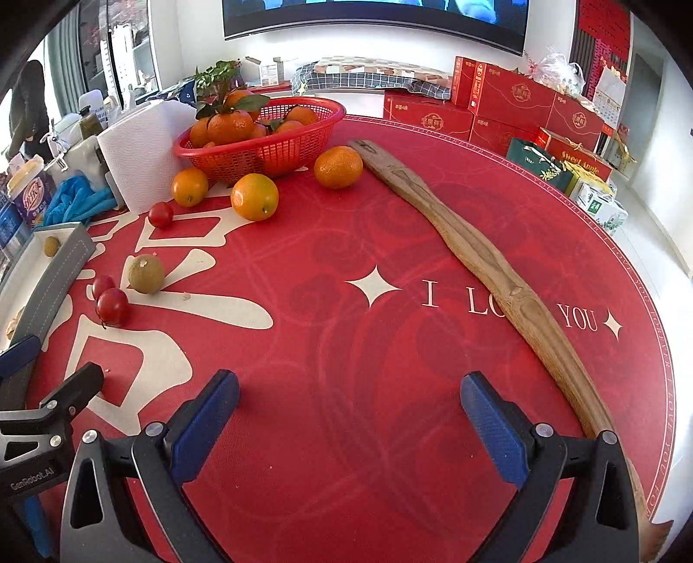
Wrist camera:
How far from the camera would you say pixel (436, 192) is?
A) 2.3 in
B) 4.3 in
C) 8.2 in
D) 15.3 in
C)
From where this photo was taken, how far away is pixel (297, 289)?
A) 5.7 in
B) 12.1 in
A)
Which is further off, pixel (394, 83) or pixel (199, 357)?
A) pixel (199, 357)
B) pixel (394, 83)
B)
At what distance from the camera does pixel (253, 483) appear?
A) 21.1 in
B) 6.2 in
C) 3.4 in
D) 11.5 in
C)
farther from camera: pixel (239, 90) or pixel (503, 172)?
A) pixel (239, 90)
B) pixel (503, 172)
B)
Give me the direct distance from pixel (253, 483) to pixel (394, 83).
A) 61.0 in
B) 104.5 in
A)
